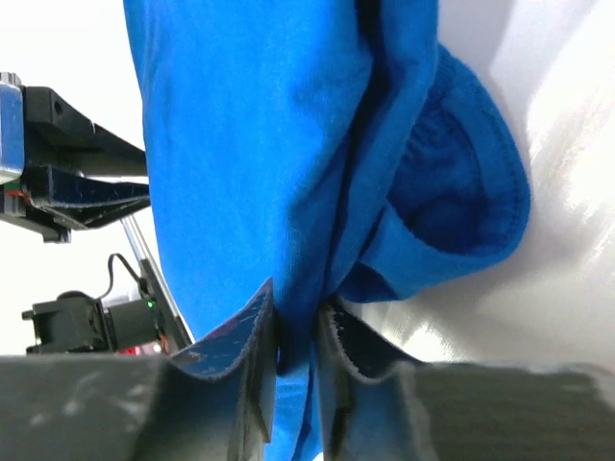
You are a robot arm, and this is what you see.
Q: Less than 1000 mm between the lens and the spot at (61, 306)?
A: Yes
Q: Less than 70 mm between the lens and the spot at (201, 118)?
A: No
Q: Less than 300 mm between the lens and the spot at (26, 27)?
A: No
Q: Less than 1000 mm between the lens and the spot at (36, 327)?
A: Yes
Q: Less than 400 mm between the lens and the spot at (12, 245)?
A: No
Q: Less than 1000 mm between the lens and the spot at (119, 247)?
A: Yes
